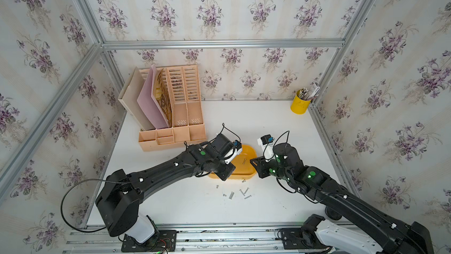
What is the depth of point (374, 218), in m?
0.445
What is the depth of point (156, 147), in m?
0.951
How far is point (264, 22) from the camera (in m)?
0.924
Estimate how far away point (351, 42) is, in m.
0.950
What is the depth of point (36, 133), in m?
0.597
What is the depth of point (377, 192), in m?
0.822
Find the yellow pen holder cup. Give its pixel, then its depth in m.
(299, 105), 1.115 m
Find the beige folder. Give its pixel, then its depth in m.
(129, 95), 0.848 m
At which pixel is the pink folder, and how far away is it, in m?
(157, 120), 0.974 m
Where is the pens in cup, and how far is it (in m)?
(309, 95), 1.095 m
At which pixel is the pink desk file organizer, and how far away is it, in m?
(176, 95), 1.164 m
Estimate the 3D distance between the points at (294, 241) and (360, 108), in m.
0.662
